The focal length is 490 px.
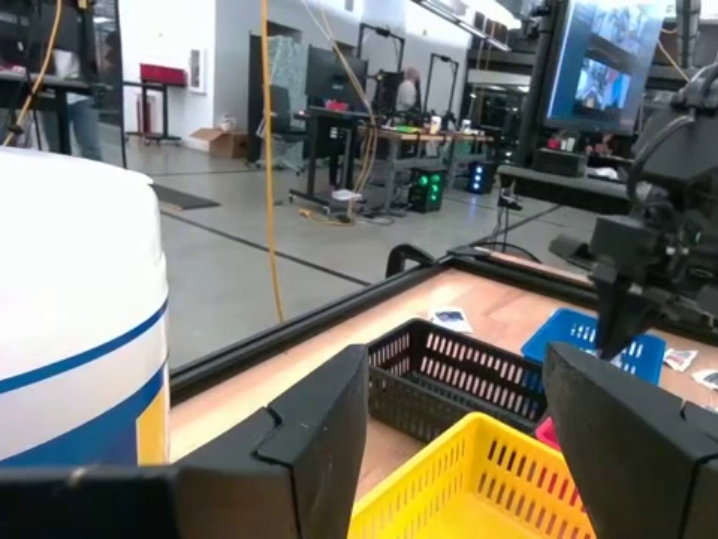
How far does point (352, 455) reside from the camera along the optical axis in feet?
0.289

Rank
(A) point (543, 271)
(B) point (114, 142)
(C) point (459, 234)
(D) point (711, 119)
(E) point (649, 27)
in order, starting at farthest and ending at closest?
(B) point (114, 142) → (C) point (459, 234) → (E) point (649, 27) → (A) point (543, 271) → (D) point (711, 119)

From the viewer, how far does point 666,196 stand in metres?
0.375

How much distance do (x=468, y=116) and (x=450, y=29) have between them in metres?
0.887

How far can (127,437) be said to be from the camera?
13.8cm

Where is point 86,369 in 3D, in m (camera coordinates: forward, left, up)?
(0.123, 0.065, -0.024)

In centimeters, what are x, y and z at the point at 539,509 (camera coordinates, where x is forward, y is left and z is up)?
(28.9, -11.2, -15.0)

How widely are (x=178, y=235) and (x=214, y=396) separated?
3174 millimetres

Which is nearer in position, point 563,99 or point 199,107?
point 563,99

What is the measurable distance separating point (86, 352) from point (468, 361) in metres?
0.359

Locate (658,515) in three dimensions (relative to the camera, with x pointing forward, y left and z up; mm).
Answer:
(61, -41, -33)

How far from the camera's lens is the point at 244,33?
17.316 feet

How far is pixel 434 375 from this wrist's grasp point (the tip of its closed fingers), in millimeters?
360

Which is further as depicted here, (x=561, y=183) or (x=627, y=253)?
(x=561, y=183)

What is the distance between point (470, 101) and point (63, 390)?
17.591 ft

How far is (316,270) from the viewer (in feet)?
9.862

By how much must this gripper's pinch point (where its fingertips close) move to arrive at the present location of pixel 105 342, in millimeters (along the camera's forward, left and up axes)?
(18, 84, 2)

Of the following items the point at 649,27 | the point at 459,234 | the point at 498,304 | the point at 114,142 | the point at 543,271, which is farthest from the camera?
the point at 114,142

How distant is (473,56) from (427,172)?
1431mm

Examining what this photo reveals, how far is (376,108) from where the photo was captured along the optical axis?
4.415 metres

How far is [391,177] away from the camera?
177.46 inches

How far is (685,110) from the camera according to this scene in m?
0.345

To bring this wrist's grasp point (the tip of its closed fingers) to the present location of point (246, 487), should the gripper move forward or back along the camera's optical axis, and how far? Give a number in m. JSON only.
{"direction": "back", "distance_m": 0.060}

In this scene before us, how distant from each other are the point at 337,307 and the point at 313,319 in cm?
4.8

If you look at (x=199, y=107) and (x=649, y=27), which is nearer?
(x=649, y=27)

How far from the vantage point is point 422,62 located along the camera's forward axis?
4.981 m

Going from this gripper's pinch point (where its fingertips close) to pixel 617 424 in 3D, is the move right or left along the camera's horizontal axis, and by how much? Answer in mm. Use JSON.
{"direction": "right", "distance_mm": 19}
